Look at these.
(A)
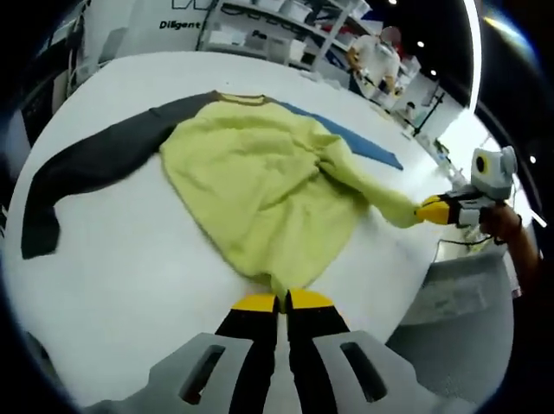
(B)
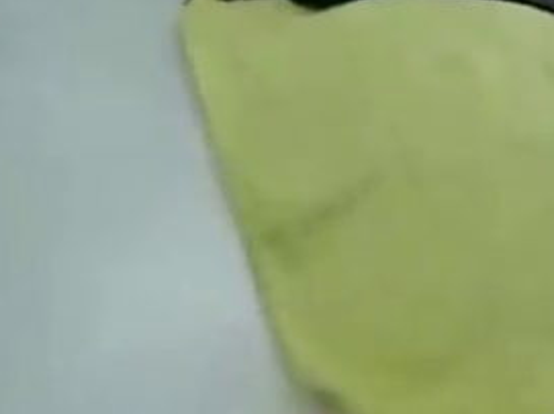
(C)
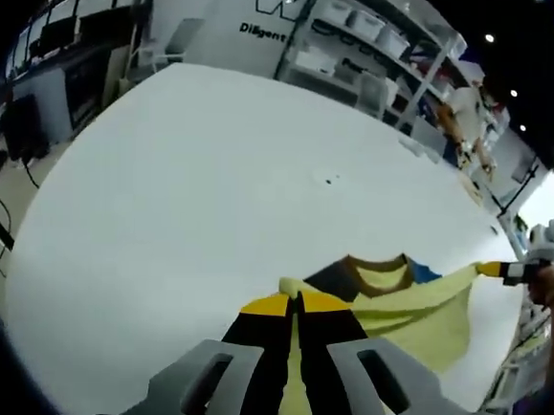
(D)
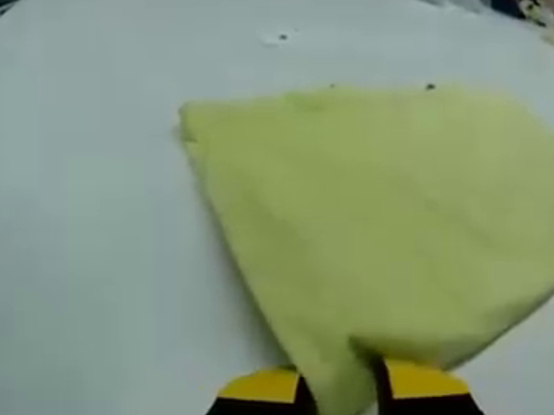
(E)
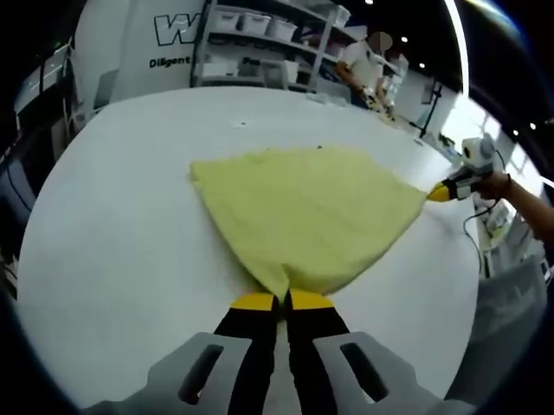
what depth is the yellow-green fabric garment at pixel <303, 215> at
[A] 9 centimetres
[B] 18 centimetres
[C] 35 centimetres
[B] 18 centimetres
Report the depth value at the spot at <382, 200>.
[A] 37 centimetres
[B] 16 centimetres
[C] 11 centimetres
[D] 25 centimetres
[D] 25 centimetres
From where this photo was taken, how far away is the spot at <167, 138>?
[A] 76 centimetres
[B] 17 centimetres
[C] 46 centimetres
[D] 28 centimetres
[D] 28 centimetres
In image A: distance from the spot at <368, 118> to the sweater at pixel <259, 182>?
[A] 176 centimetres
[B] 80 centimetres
[B] 80 centimetres
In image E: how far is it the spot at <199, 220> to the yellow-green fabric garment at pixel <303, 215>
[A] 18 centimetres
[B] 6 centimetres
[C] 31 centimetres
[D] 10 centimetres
[D] 10 centimetres
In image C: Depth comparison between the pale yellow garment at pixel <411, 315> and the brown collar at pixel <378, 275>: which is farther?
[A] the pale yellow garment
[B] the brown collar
[B] the brown collar
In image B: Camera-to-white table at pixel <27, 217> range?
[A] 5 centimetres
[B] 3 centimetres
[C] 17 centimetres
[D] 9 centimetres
[C] 17 centimetres
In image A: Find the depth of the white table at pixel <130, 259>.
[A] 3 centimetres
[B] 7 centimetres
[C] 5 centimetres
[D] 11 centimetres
[D] 11 centimetres
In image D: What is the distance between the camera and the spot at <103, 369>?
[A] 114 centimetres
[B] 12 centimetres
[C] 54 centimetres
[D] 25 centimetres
[B] 12 centimetres
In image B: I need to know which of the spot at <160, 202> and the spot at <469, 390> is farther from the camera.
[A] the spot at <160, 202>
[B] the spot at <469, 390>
[A] the spot at <160, 202>
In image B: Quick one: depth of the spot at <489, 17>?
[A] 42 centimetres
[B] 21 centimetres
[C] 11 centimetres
[B] 21 centimetres
